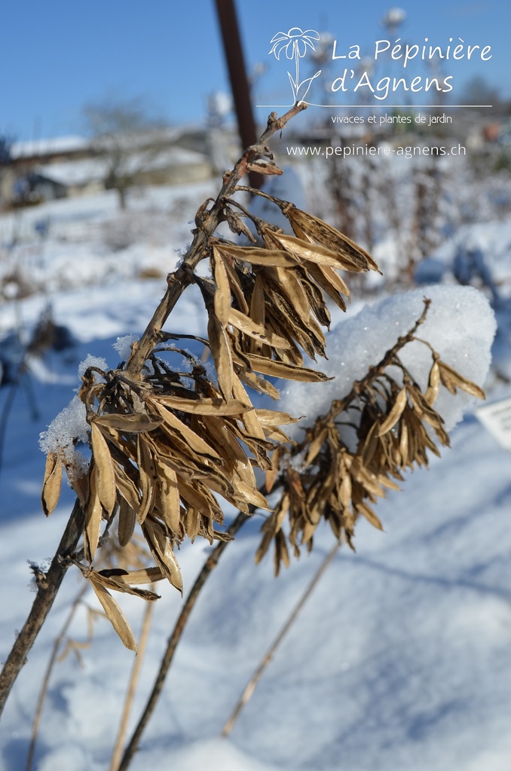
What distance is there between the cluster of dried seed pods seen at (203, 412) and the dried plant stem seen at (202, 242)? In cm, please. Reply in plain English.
In the real scene, the cluster of dried seed pods seen at (203, 412) and the dried plant stem seen at (202, 242) are separated by 6.0 cm, point to point.

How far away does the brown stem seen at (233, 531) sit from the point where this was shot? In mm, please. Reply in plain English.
In camera coordinates, the brown stem seen at (233, 531) has a depth of 521 mm.

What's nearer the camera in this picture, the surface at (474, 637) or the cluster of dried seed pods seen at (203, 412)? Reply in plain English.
Depth-wise, of the surface at (474, 637) and the cluster of dried seed pods seen at (203, 412), the nearer is the cluster of dried seed pods seen at (203, 412).

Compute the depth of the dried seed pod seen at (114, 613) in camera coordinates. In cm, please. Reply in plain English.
From where the picture was taken, the dried seed pod seen at (114, 613) is about 37.1 cm away.

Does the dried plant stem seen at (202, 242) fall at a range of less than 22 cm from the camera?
no

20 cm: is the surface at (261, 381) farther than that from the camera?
yes

